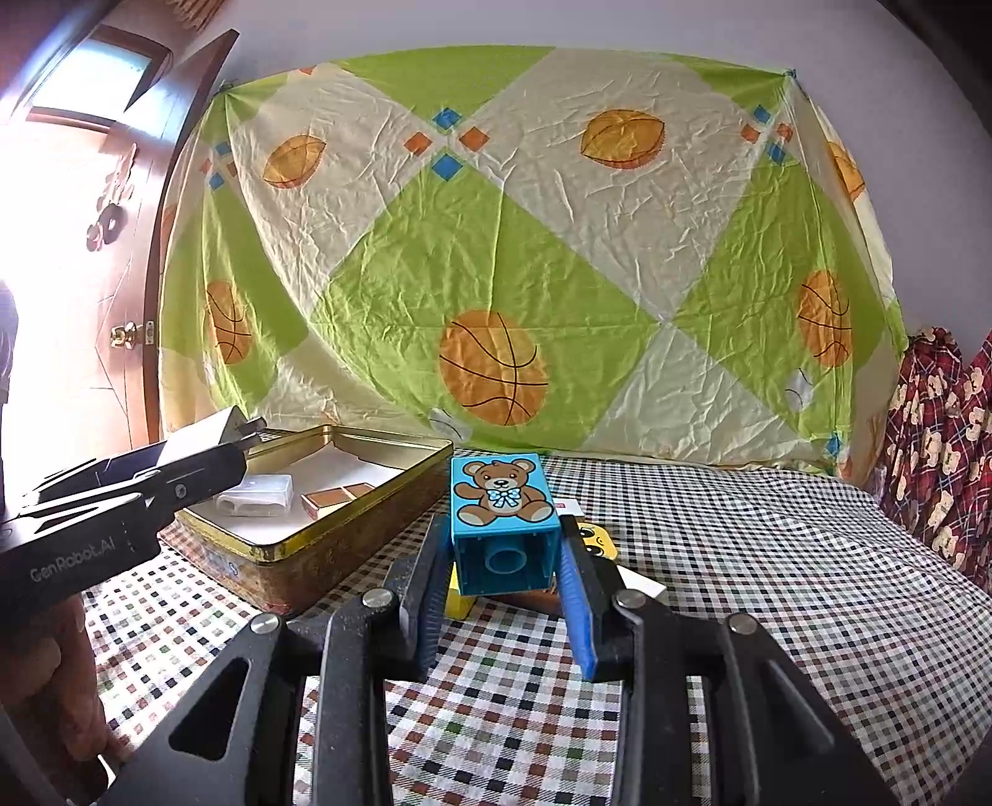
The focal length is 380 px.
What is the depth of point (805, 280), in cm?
42.7
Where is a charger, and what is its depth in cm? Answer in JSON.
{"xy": [205, 434], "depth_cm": 13.7}
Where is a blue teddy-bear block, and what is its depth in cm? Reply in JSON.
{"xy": [503, 521], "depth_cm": 10.6}
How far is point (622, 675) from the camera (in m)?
0.063
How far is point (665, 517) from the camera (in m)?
0.366
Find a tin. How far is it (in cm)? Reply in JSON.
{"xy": [298, 558], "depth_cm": 19.5}
